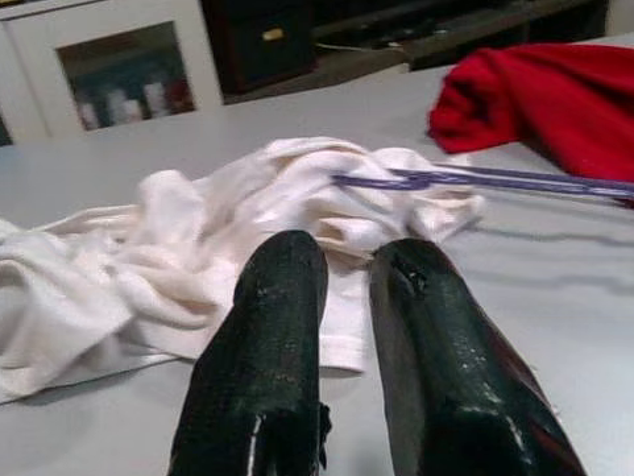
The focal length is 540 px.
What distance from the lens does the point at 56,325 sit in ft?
0.790

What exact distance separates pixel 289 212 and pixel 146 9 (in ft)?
3.252

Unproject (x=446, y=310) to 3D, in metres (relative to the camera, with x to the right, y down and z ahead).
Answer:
(0.017, 0.010, 0.071)

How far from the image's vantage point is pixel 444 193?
37.9 cm

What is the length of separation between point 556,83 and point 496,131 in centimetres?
6.5

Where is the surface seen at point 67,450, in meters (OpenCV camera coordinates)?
(-0.114, 0.097, 0.242)

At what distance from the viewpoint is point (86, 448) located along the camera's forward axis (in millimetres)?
241

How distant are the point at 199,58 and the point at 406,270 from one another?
1.218 meters

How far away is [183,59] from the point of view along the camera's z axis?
1.175m

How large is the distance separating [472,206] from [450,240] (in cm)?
3.0

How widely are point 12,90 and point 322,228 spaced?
96.5cm

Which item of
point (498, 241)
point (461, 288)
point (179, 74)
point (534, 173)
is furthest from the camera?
point (179, 74)

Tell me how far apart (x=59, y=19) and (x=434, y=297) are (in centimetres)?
114.1

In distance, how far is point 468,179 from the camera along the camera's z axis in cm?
32.5

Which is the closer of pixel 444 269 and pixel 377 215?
pixel 444 269

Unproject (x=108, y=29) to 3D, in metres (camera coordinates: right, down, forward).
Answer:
(-0.424, -0.425, 1.057)

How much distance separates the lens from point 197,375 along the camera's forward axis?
0.067m

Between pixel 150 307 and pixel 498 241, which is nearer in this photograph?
pixel 150 307

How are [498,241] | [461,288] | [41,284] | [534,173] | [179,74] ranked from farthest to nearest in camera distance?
[179,74] → [534,173] → [498,241] → [41,284] → [461,288]

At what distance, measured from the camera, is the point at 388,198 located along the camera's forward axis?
28.4 cm

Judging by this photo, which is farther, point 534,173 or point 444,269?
point 534,173

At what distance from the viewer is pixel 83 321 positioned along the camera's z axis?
0.797 ft

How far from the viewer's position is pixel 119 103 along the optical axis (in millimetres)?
1205
